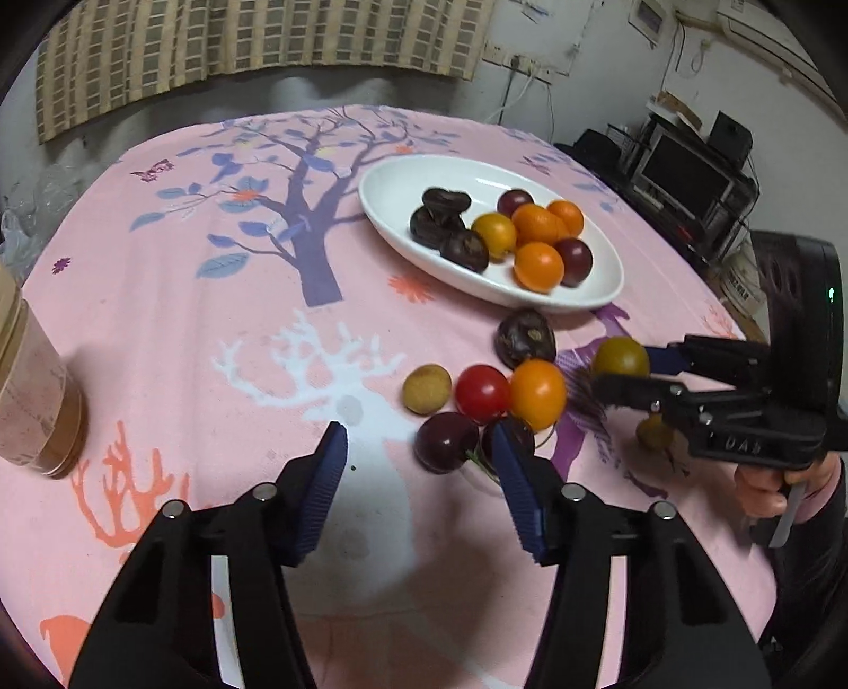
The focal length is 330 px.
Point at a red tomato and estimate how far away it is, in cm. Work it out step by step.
Position in the image: (481, 391)
Endpoints: (459, 377), (507, 409)
Apparent size = √((507 - 459)² + (409 - 377)²) = 58 px
Actual size ≈ 3.0 cm
Depth = focal length × actual size / apparent size = 330 × 3.0 / 58 = 17.1 cm
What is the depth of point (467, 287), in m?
0.203
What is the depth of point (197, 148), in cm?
32.1
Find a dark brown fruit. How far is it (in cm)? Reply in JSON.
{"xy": [525, 336], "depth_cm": 19.3}
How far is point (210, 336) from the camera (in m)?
0.166
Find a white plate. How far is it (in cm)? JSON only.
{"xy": [392, 187], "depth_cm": 28.9}
